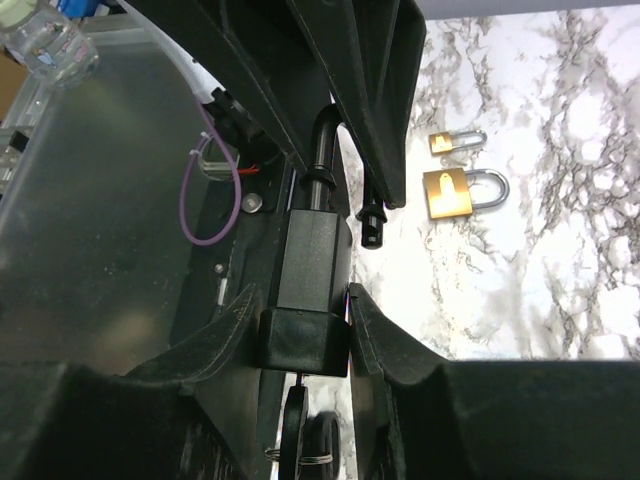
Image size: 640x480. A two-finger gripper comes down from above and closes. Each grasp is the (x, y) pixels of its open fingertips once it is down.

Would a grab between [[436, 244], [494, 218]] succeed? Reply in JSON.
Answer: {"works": false, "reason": "misses"}

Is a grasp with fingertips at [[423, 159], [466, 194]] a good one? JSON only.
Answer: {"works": false, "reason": "finger_hits_object"}

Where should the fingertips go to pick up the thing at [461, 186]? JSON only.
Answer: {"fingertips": [[418, 200], [476, 191]]}

